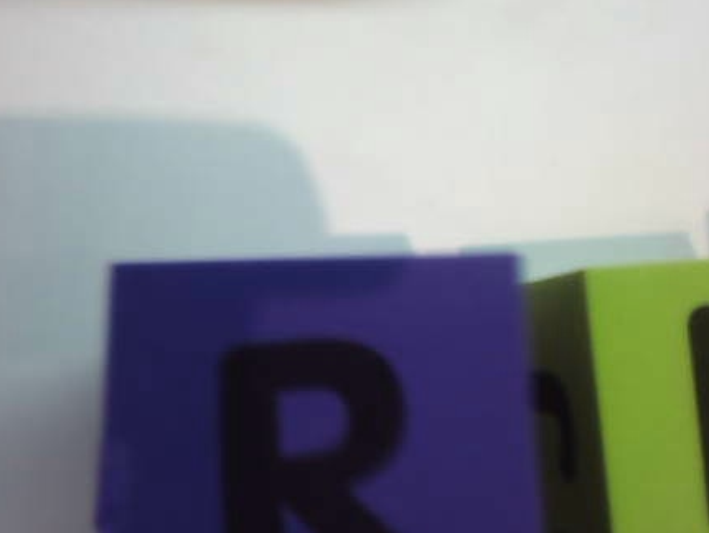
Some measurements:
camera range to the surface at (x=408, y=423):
84 millimeters
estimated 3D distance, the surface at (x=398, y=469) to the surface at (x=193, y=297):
30 millimeters
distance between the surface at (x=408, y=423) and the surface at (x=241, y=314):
22 millimeters
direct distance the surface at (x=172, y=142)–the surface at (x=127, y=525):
83 millimeters
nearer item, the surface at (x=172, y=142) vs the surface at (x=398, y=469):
the surface at (x=398, y=469)
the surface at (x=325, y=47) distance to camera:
151 millimeters
